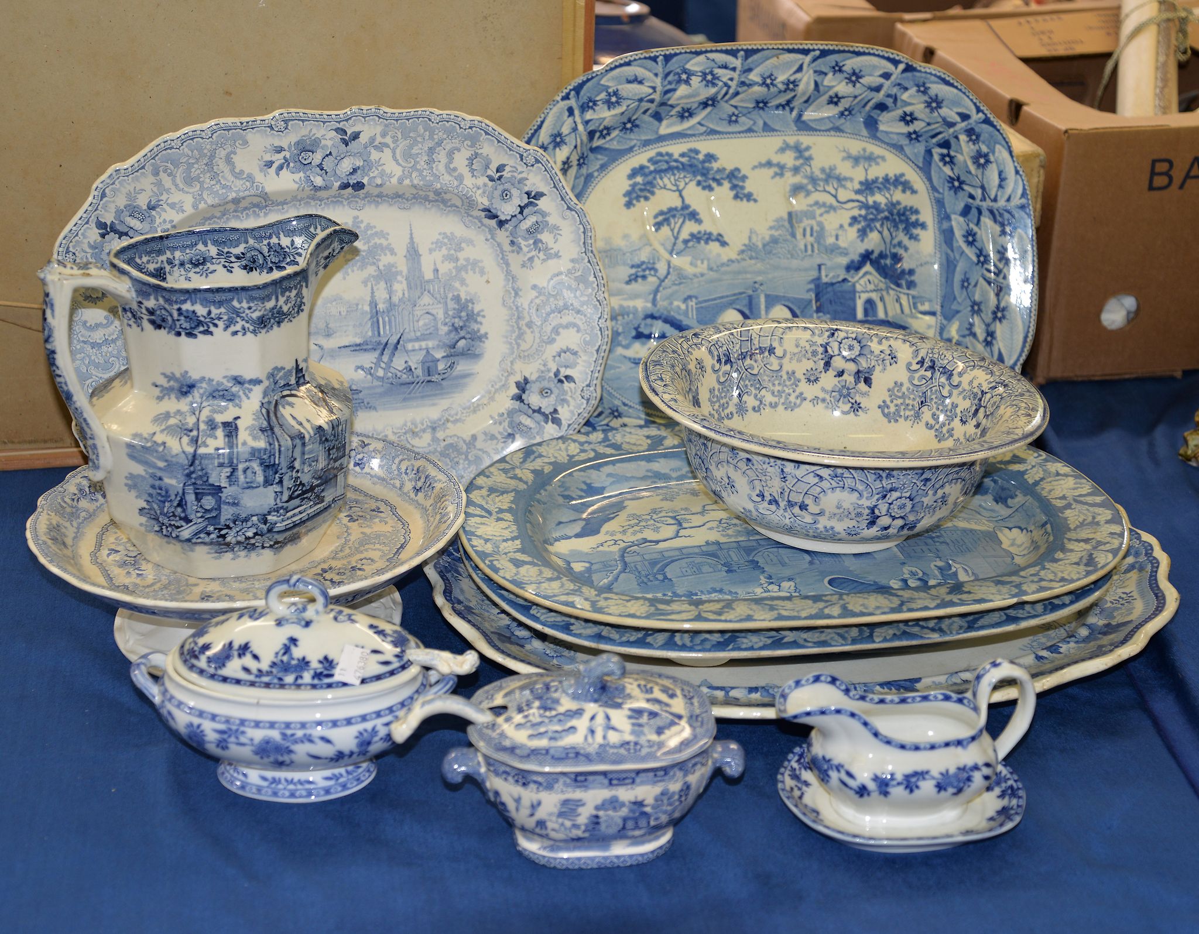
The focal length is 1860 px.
**Question:** Which is closest to the camera between the blue and white bowl and the stacked plate @ (781, 601)? Tell me briefly.
**Answer:** The stacked plate, it seems.

**Question:** The floral border platter @ (880, 668), length end to end in m? Tell me briefly.
**Answer:** 0.50 meters end to end.

**Question:** what is distance of the floral border platter @ (880, 668) to the camera
I need it in m. Tell me briefly.
**Answer:** About 1.33 meters from the camera.

